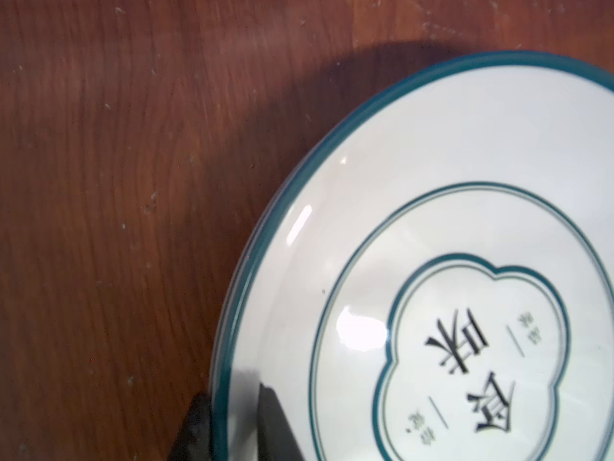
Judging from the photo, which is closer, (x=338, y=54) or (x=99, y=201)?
(x=99, y=201)

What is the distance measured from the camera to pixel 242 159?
4.34 inches

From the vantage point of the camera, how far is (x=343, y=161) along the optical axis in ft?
0.31

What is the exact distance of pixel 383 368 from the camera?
11.3 centimetres

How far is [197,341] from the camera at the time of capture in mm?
108

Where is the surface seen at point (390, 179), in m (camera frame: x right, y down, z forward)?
(0.024, -0.015, 0.106)

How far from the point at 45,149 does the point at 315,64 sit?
94mm

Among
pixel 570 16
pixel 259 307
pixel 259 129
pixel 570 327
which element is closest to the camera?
pixel 259 307

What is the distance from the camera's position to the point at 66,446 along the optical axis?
0.307 feet

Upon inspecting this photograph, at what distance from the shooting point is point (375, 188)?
104mm

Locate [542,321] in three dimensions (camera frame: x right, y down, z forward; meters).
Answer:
(0.080, 0.029, 0.138)

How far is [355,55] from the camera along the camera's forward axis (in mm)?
125

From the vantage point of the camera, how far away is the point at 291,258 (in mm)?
92

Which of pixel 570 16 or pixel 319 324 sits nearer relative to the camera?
pixel 319 324

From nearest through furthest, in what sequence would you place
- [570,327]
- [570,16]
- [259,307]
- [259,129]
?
[259,307] < [259,129] < [570,327] < [570,16]

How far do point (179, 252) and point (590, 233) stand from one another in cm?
14.6

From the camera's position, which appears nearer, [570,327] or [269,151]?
[269,151]

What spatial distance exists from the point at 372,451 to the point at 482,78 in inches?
4.37

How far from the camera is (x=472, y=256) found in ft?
0.41

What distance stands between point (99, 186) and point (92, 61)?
0.04 meters

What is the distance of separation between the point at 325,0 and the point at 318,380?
4.70 inches

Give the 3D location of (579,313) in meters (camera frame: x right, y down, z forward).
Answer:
(0.095, 0.027, 0.144)

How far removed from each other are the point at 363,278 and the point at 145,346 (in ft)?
0.24
